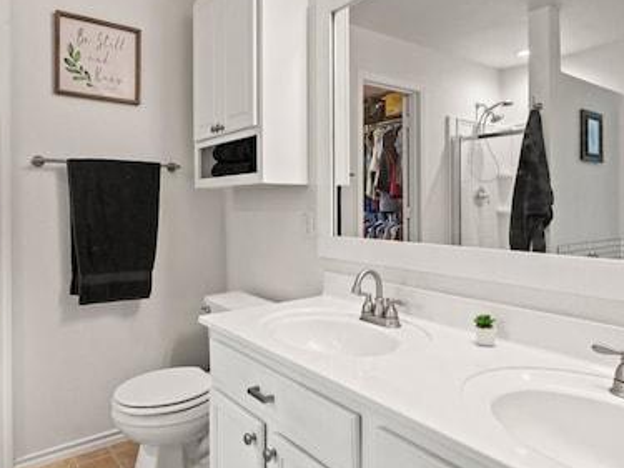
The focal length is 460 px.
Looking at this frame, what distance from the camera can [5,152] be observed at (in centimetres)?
202

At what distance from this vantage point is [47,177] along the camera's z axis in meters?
2.15

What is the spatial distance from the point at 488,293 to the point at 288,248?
1047mm

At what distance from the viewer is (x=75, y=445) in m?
2.29

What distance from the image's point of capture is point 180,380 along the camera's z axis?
2067mm

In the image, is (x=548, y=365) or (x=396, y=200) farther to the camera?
(x=396, y=200)

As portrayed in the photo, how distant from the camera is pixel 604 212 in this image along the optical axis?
1119 millimetres

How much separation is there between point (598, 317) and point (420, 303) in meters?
0.54

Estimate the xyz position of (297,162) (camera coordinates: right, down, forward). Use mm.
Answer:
(-62, -313, 1976)

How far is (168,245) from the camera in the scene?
99.3 inches

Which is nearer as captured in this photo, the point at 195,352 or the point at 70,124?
the point at 70,124

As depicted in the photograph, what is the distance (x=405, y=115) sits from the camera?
1608mm

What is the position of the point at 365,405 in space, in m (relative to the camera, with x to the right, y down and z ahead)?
(0.11, 0.35, 0.98)

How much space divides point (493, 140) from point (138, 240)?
173 cm

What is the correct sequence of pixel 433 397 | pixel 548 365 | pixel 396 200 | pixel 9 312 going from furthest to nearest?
pixel 9 312, pixel 396 200, pixel 548 365, pixel 433 397

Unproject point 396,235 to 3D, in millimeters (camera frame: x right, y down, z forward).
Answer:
(310, 1, 1675)

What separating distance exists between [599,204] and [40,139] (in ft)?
7.29

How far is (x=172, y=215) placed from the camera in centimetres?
252

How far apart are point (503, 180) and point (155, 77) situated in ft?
6.19

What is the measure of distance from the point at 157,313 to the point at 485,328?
1796 mm

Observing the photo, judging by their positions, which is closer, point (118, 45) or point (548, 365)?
point (548, 365)

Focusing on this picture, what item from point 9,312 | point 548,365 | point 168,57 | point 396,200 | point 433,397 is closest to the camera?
point 433,397

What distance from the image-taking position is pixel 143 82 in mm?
2377
